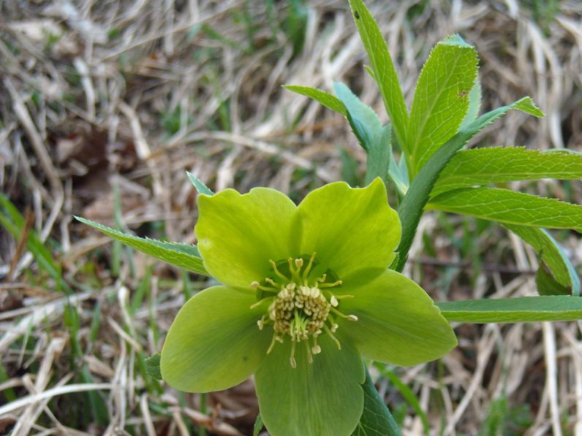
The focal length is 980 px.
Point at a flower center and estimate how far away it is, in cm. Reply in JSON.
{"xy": [299, 306], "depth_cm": 18.2}
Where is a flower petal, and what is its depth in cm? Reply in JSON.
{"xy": [311, 399], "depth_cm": 18.2}
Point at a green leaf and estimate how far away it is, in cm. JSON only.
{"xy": [542, 212], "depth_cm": 18.8}
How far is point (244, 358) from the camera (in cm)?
18.2
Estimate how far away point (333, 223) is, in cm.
17.9
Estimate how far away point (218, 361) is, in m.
0.178
